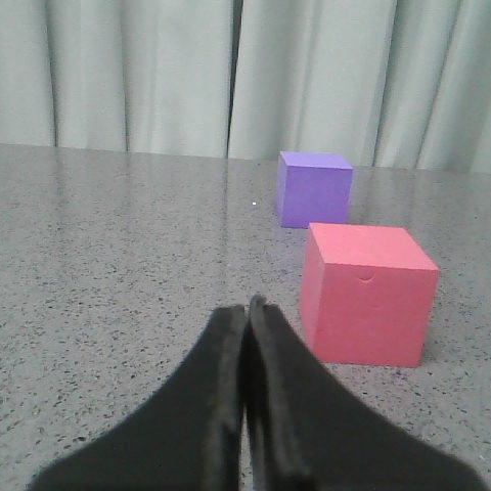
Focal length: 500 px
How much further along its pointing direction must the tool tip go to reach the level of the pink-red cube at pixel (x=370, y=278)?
13.8 centimeters.

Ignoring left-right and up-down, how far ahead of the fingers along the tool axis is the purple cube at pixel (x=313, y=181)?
34.5 centimeters.

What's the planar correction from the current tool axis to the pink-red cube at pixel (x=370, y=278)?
Right by 6.8 centimeters, down by 4.7 centimeters.

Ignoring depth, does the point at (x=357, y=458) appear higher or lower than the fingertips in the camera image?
Lower.

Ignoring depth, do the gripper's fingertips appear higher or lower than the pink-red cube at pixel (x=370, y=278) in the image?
Lower.

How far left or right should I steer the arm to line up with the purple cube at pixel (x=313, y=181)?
Right by 6.7 centimeters.

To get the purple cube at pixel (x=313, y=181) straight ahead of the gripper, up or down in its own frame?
Down.

